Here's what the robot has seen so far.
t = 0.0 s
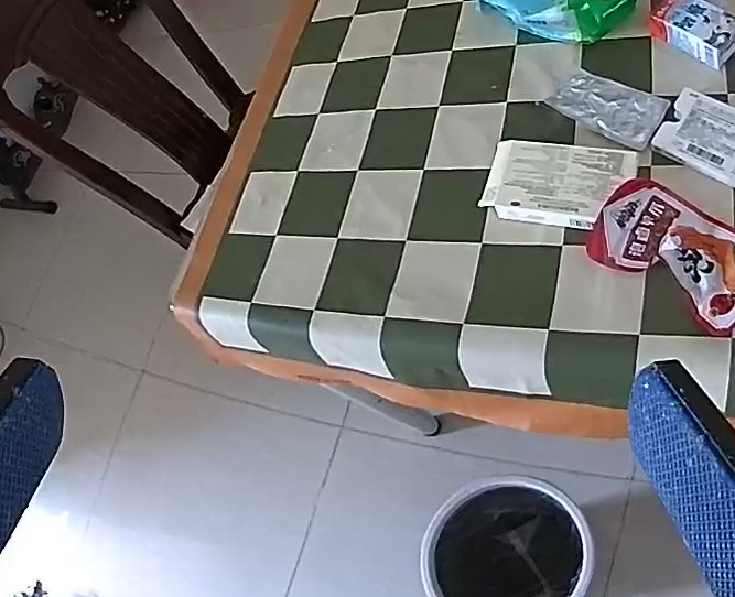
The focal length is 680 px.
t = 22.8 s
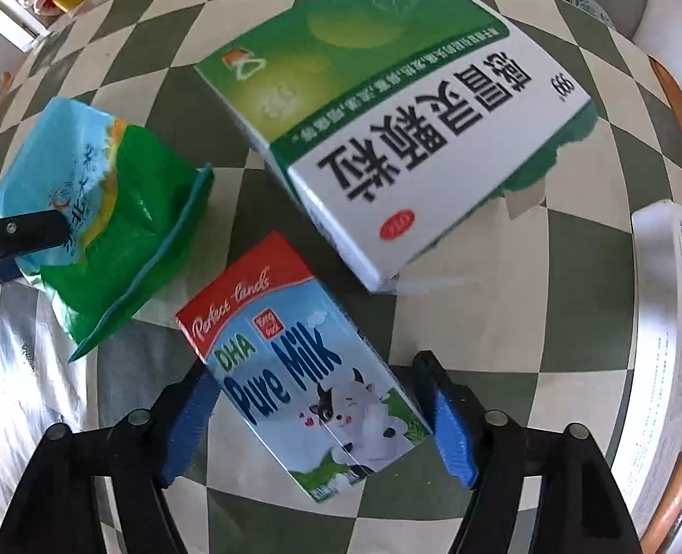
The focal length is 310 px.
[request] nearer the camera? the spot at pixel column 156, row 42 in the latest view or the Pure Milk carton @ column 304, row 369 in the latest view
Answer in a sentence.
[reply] The nearer one is the Pure Milk carton @ column 304, row 369 in the latest view.
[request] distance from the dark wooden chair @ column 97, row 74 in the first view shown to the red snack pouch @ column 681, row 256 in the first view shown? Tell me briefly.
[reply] Estimated: 99.0 cm.
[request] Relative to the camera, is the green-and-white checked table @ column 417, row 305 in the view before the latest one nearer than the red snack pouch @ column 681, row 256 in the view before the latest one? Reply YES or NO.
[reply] NO.
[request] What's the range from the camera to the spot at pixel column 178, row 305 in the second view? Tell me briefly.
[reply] Around 13.0 cm.
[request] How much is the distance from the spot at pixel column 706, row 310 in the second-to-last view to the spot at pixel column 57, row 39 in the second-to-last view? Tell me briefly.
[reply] About 105.5 cm, straight-line.
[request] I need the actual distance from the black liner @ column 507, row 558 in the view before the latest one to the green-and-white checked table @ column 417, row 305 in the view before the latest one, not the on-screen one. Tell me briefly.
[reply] About 68.2 cm apart.
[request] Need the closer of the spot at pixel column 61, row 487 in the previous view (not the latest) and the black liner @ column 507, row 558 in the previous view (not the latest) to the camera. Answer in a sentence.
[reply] That's the black liner @ column 507, row 558 in the previous view (not the latest).
